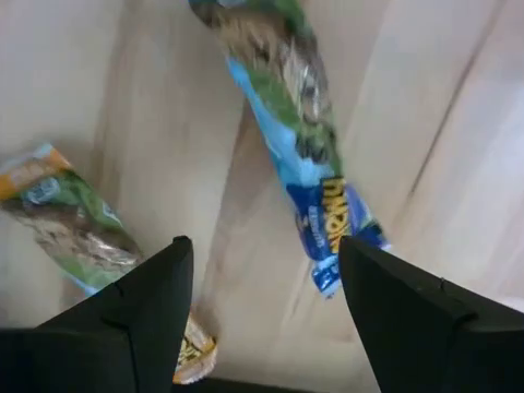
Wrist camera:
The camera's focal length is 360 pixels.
[request] How far must the jaws travel forward to reach the level of the blue-ended bar at (292, 131)?
[reply] 2.9 centimetres
[request] how far to the shorter orange-ended bar at (73, 224) from the fingertips
[reply] 7.8 centimetres
[request] Within 2 centimetres, is the end effector aimed at the blue-ended bar at (292, 131)? Answer yes or no.
[reply] No
